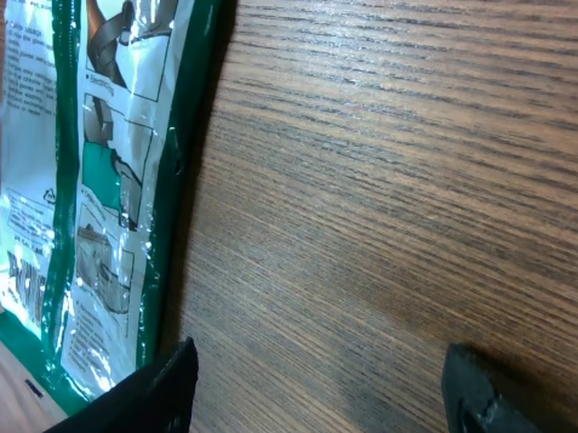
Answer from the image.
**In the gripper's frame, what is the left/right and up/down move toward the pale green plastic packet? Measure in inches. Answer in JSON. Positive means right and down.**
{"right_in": -3.0, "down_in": -2.6}

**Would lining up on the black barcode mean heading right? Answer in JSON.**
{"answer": false}

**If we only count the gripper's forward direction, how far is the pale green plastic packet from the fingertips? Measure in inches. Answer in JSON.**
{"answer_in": 3.1}

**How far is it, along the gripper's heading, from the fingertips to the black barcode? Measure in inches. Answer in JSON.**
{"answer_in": 4.0}

